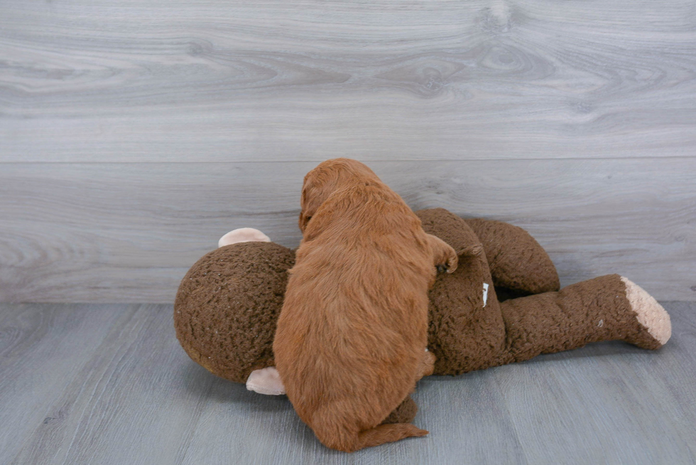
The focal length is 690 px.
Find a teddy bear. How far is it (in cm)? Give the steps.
Position in the image: (458, 311)
Endpoints: (174, 307), (657, 304)
Apparent span = √((657 - 174)² + (307 - 304)²) = 483 px
Actual span ≈ 48.6 cm
Distance = focal length · actual span / apparent span = 690 · 48.6 / 483 = 69.4 cm
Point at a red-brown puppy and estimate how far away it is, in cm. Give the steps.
Position in the image: (356, 307)
Endpoints: (350, 450), (363, 165)
Apparent span = √((363 - 350)² + (450 - 165)²) = 285 px
Actual span ≈ 24.6 cm
Distance = focal length · actual span / apparent span = 690 · 24.6 / 285 = 59.6 cm
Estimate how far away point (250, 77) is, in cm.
75.9
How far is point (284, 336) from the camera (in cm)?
60.7
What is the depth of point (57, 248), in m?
0.84
